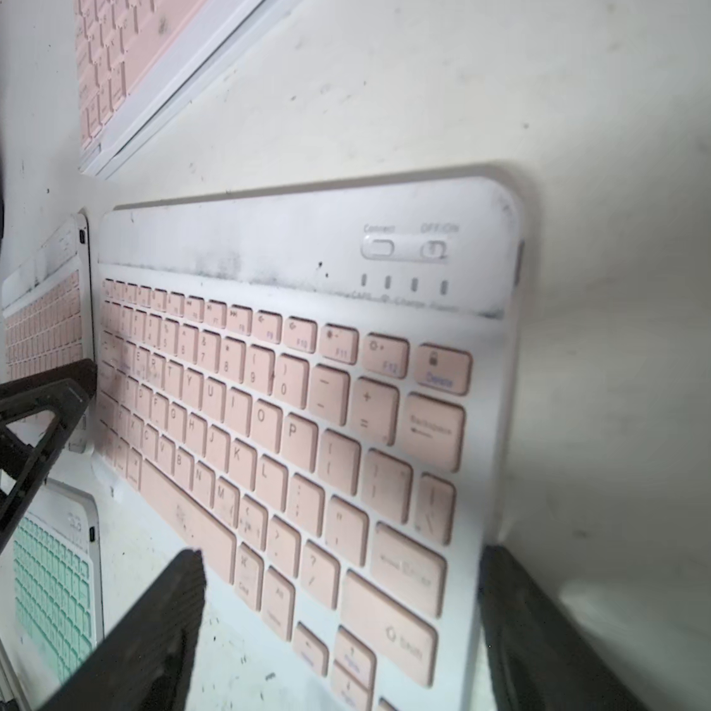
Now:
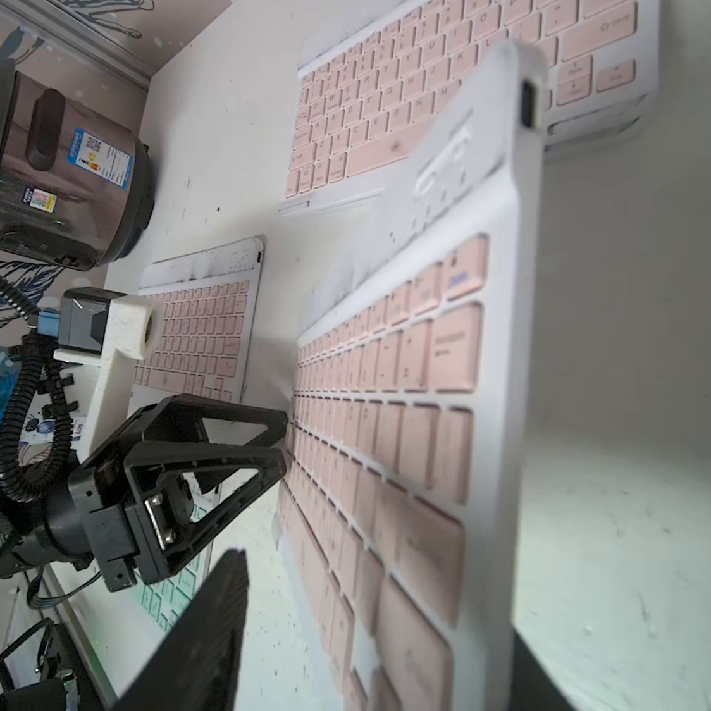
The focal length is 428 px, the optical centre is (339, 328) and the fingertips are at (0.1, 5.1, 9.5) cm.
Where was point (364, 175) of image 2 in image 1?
[142, 84]
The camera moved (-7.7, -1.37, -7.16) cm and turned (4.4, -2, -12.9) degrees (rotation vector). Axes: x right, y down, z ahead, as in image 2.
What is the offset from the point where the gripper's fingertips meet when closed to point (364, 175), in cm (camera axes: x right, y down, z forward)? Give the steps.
Same point in image 1: (142, 84)
Lens distortion: small
Without the rotation = (142, 84) rotated by (-4.4, 2, 12.9) degrees = (220, 95)
Disparity in x = 220 - 364 = -144 px
Pixels from centre = 220 - 339 = -119 px
Depth = (focal length × move right - pixels from centre × move ahead) / disparity = (428 × (-7.7) - (-119) × (-7.16)) / (-144) = (-3295.6 - 852.04) / (-144) = -4147.64 / (-144) = 28.8 cm
Right of the camera ≈ 1.7 cm
Down from the camera ≈ -9.6 cm
From the fingertips = (right, down, depth) - fingertips = (1.7, -9.6, 28.8) - (0.1, 5.1, 9.5) = (1.6, -14.7, 19.3) cm
Would closing now pinch that exact spot? no
